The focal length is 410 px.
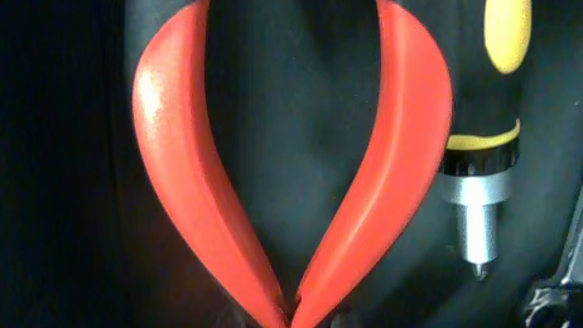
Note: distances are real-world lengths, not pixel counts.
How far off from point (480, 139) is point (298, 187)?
0.187ft

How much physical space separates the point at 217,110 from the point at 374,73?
0.164ft

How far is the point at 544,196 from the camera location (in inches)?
5.80

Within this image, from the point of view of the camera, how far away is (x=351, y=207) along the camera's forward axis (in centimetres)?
7.5

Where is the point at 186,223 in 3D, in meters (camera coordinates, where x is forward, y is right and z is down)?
(0.071, -0.018, 0.010)

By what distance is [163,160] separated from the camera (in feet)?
0.219

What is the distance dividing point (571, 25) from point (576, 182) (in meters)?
0.055

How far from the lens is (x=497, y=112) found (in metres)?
0.111

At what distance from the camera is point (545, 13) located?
13.0 cm

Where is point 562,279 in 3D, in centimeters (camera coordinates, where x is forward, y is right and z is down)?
(14.9, 10.0, 4.3)

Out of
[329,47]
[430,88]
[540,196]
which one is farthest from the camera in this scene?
[540,196]

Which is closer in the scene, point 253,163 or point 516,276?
point 253,163

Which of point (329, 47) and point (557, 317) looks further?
point (557, 317)

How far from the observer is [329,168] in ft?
0.447

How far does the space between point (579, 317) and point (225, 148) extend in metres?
0.153

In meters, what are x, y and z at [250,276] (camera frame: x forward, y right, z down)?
(0.077, -0.008, 0.021)

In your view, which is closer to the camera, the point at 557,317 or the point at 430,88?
the point at 430,88

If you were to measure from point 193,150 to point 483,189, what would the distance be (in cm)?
9.1

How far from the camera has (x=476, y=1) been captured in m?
0.098

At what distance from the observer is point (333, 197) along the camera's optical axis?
0.139 meters

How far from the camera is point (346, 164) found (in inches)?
5.37

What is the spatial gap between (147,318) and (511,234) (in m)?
0.136

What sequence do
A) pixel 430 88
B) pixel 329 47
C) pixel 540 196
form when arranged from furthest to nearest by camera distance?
pixel 540 196, pixel 329 47, pixel 430 88
